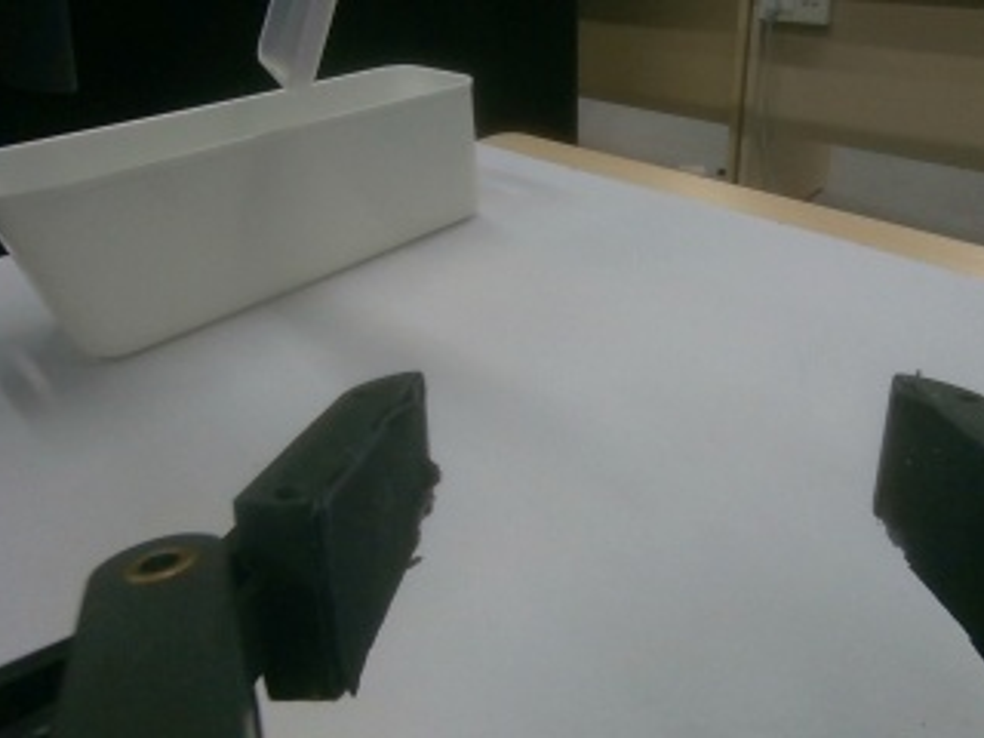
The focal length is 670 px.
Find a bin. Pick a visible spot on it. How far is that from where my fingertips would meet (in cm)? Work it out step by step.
Where the fingertips would meet: at (645, 407), depth ≈ 11.2 cm
Bin: at (247, 186), depth ≈ 36.1 cm
Forward = object depth − fingertip depth = 36.1 − 11.2 = 24.9 cm
Right of the fingertips ≈ -19.6 cm
Down from the fingertips ≈ -10.6 cm
Distance = √(forward² + right² + down²) = √(24.9² + (-19.6)² + (-10.6)²) = 33.4 cm
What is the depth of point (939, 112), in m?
1.358
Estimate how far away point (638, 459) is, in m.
0.281
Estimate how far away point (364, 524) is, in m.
0.072
